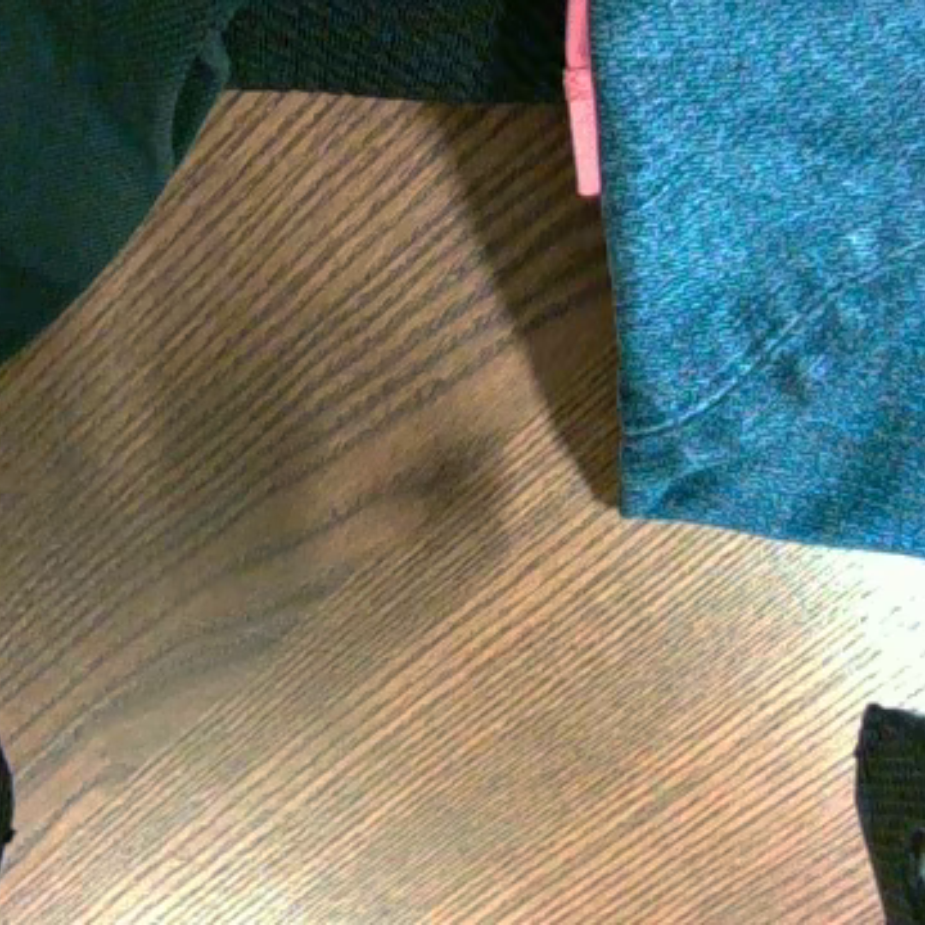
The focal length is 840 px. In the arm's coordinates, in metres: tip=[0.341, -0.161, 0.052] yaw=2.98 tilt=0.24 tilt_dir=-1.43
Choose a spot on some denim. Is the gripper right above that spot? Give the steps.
Denim: pixel (921, 176)
Spot straight below the gripper: (430, 581)
Gap right in the image ≈ 0.071 m
Gap up in the image ≈ 0.069 m
Image right, in the arm's axes = (cos(yaw), sin(yaw)) = (cos(2.98), sin(2.98)) = (-0.987, 0.161)
Image up, in the arm's axes = (-sin(yaw), cos(yaw)) = (-0.161, -0.987)
Move = gap right × image right + gap up × image up = 0.071 × (-0.987, 0.161) + 0.069 × (-0.161, -0.987) = (-0.081, -0.057) m
Goal = tip + move = (0.341, -0.161) + (-0.081, -0.057) = (0.260, -0.218) m
Length of the move = √((-0.081)² + (-0.057)²) = 0.099 m
Lined up (within 0.02 m)? 0.099 ≥ 0.02, so no
